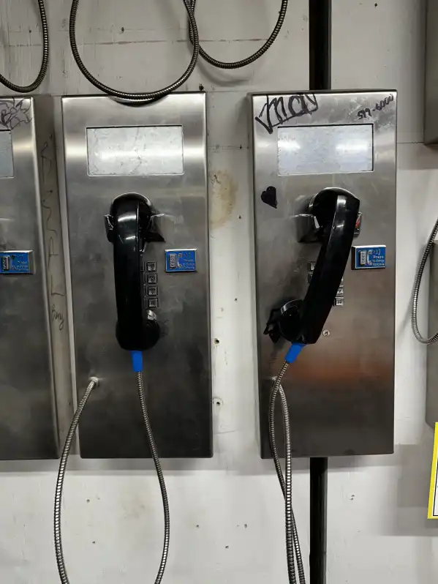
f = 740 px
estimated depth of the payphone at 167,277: 42.7 inches
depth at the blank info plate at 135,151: 41.6 inches
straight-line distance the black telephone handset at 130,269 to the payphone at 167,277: 3.8 inches
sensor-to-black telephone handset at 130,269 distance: 39.4 inches
